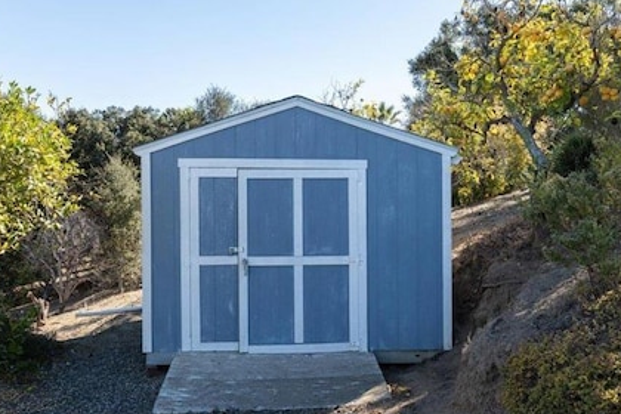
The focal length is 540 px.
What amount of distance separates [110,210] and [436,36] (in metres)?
13.6

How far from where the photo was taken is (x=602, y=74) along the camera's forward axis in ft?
25.3

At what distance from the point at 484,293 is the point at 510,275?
1.52ft

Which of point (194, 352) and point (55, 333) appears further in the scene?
point (55, 333)

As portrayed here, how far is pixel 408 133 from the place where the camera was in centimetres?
623

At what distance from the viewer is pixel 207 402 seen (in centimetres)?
478

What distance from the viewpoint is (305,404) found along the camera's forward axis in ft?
15.8

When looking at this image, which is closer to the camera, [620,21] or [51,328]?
[51,328]

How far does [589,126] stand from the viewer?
968 cm

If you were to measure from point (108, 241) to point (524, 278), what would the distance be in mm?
8732

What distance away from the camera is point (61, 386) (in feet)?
18.2

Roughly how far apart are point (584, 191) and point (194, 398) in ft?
12.1

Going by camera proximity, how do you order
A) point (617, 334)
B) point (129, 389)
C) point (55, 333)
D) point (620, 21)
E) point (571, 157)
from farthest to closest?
point (620, 21)
point (55, 333)
point (571, 157)
point (129, 389)
point (617, 334)

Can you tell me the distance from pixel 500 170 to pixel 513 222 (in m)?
4.05

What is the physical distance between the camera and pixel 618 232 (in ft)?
14.2

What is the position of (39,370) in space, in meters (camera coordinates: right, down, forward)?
(-3.11, 1.87, 6.06)

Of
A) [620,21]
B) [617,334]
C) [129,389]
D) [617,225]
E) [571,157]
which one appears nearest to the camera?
[617,334]

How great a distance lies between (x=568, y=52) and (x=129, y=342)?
7330 millimetres

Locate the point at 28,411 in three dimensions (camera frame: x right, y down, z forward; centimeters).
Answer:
(-256, 186, 480)

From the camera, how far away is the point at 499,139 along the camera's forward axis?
38.8 ft

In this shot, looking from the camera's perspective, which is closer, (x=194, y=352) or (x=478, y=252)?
(x=194, y=352)

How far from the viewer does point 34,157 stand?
4.44 m

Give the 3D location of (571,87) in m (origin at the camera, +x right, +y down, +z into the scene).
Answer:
(3.73, -1.70, 7.88)
